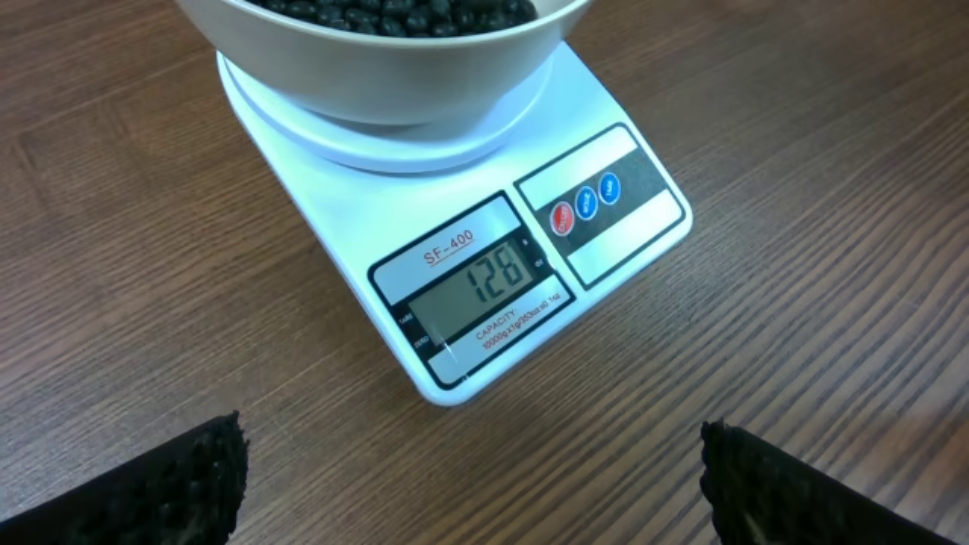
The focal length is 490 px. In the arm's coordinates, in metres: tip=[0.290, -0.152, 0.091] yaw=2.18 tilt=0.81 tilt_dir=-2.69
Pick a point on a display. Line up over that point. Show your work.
Display: at (479, 286)
Going straight down, the gripper lands at: (441, 448)
Error right in the picture ~ 0.012 m
Error up in the picture ~ 0.060 m
Picture right, in the arm's axes = (cos(yaw), sin(yaw)) = (cos(2.18), sin(2.18)) = (-0.572, 0.820)
Picture up, in the arm's axes = (-sin(yaw), cos(yaw)) = (-0.820, -0.572)
Move = error right * picture right + error up * picture up = 0.012 * (-0.572, 0.820) + 0.060 * (-0.820, -0.572) = (-0.056, -0.024) m
Target = tip + move = (0.290, -0.152) + (-0.056, -0.024) = (0.234, -0.176) m
Length of the move = sqrt((-0.056)**2 + (-0.024)**2) = 0.061 m
Lined up to begin with (within 0.02 m)? 0.061 >= 0.02, so no
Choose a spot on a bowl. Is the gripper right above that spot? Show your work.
Bowl: at (382, 80)
Going straight down, the gripper lands at: (441, 448)
Error right in the picture ~ -0.027 m
Error up in the picture ~ 0.097 m
Picture right, in the arm's axes = (cos(yaw), sin(yaw)) = (cos(2.18), sin(2.18)) = (-0.572, 0.820)
Picture up, in the arm's axes = (-sin(yaw), cos(yaw)) = (-0.820, -0.572)
Move = error right * picture right + error up * picture up = -0.027 * (-0.572, 0.820) + 0.097 * (-0.820, -0.572) = (-0.064, -0.078) m
Target = tip + move = (0.290, -0.152) + (-0.064, -0.078) = (0.226, -0.230) m
Length of the move = sqrt((-0.064)**2 + (-0.078)**2) = 0.101 m
Lined up (within 0.02 m)? 0.101 >= 0.02, so no
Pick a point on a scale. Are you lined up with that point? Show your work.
Scale: at (489, 217)
Going straight down, the gripper lands at: (441, 448)
Error right in the picture ~ 0.016 m
Error up in the picture ~ 0.090 m
Picture right, in the arm's axes = (cos(yaw), sin(yaw)) = (cos(2.18), sin(2.18)) = (-0.572, 0.820)
Picture up, in the arm's axes = (-sin(yaw), cos(yaw)) = (-0.820, -0.572)
Move = error right * picture right + error up * picture up = 0.016 * (-0.572, 0.820) + 0.090 * (-0.820, -0.572) = (-0.083, -0.038) m
Target = tip + move = (0.290, -0.152) + (-0.083, -0.038) = (0.207, -0.190) m
Length of the move = sqrt((-0.083)**2 + (-0.038)**2) = 0.091 m
Lined up (within 0.02 m)? 0.091 >= 0.02, so no
